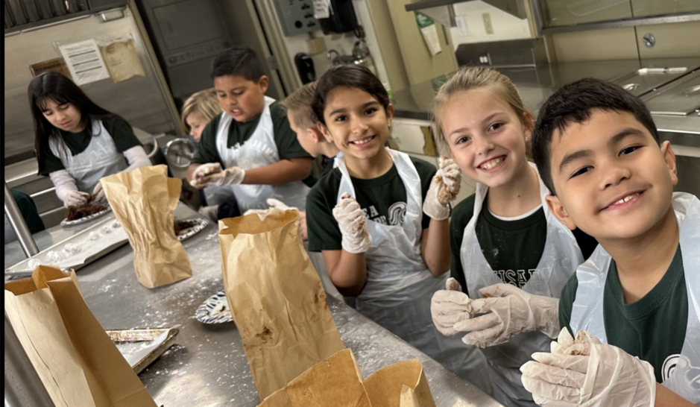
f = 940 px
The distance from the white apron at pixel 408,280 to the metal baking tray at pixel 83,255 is 0.9 meters.
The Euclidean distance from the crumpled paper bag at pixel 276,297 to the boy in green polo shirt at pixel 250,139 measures 1.5 meters.
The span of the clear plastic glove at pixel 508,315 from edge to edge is 0.1 meters.
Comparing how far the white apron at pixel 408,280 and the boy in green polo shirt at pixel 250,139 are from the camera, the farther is the boy in green polo shirt.
